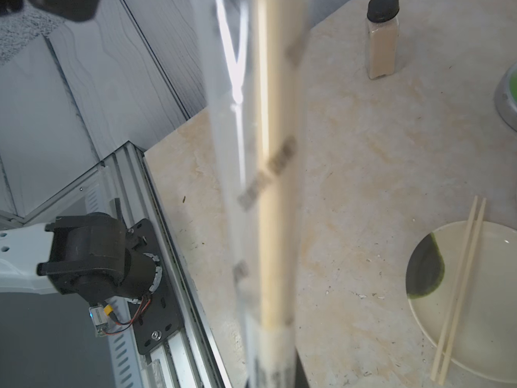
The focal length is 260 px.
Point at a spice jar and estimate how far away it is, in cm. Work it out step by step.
Pixel: (384, 3)
Endpoints: (368, 35), (398, 35)
Size in the image = 398 - 368 = 30 px
Physical size ≈ 4.2 cm
Depth = focal length × physical size / size in the image = 260 × 4.2 / 30 = 36.4 cm
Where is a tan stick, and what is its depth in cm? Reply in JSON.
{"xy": [469, 221], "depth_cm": 30.3}
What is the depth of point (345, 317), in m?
0.310
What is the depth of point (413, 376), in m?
0.271
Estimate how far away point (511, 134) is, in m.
0.343
